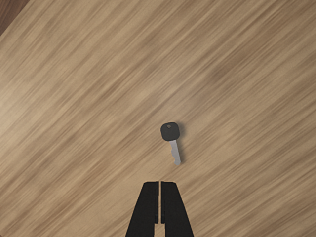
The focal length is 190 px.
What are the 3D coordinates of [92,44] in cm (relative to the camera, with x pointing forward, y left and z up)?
(19.3, 6.9, 7.7)

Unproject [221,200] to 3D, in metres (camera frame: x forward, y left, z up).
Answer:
(0.205, -0.070, -0.090)

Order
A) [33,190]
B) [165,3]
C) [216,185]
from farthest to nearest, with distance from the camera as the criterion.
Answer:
1. [33,190]
2. [216,185]
3. [165,3]

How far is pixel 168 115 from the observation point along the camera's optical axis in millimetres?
196

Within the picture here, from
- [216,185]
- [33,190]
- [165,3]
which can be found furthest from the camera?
[33,190]

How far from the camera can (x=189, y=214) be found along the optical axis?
0.21 m

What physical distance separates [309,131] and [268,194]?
7.7cm

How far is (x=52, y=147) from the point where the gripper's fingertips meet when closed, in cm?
16.3

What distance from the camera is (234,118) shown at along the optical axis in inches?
7.49

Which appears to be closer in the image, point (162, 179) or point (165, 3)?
point (165, 3)

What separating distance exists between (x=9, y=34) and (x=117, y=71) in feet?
0.41

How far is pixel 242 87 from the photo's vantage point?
18.5 cm

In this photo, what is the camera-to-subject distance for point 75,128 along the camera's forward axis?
20.8 centimetres

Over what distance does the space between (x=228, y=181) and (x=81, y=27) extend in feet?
0.74

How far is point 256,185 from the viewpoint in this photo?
0.20m

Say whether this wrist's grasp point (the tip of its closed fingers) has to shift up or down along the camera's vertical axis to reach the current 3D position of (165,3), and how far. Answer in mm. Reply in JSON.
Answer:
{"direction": "up", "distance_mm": 150}

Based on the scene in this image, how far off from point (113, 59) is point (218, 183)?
0.570 feet

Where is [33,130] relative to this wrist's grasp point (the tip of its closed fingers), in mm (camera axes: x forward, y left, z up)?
(106, 144, 25)

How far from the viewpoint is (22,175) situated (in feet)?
0.73

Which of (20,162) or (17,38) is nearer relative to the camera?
(17,38)

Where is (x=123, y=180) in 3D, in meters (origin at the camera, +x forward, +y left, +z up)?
(0.212, 0.039, -0.072)

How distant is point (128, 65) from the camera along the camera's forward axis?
7.59 inches

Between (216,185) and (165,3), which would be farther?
(216,185)

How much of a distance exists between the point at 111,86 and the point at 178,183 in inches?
5.09

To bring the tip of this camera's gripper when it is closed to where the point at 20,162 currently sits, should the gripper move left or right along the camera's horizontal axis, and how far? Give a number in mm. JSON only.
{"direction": "left", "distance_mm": 166}

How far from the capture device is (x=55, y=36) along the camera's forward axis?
19.5 cm

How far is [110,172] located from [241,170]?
0.14 metres
